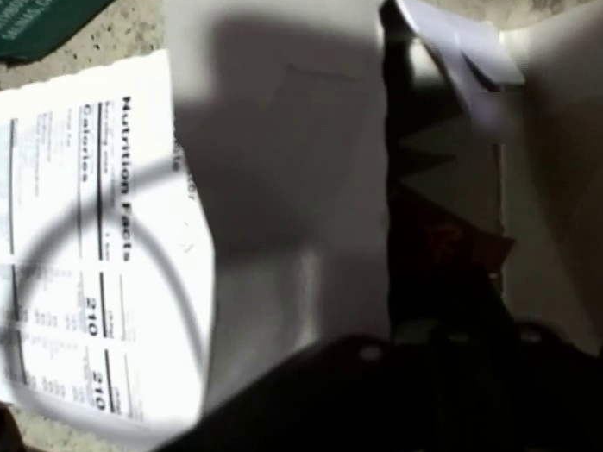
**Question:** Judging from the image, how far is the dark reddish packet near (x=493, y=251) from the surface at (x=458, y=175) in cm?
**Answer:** 2.4

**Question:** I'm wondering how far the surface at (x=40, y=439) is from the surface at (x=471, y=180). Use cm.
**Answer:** 30.7

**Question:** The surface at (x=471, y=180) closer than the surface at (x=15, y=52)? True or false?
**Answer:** True

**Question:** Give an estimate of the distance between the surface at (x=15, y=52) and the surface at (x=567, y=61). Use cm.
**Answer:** 25.8

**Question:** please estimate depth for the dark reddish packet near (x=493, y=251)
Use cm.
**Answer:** 17.0

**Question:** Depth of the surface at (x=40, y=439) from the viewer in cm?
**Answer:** 36.9

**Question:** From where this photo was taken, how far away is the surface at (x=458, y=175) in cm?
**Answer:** 17.7

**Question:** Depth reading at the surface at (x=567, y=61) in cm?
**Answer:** 16.6

